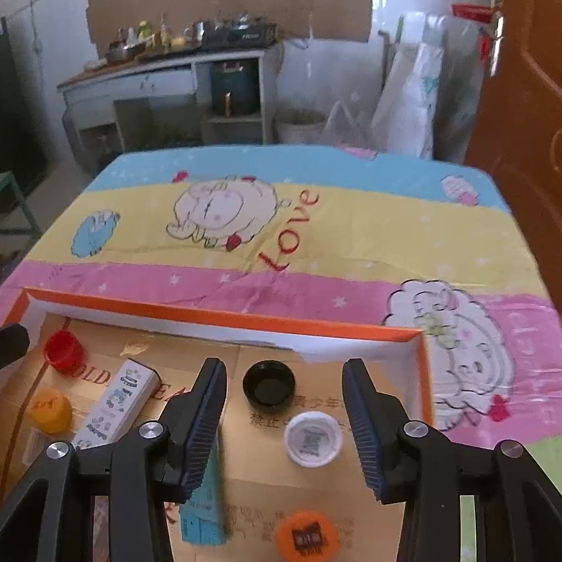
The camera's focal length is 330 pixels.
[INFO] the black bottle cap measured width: 3 cm.
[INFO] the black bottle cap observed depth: 19 cm.
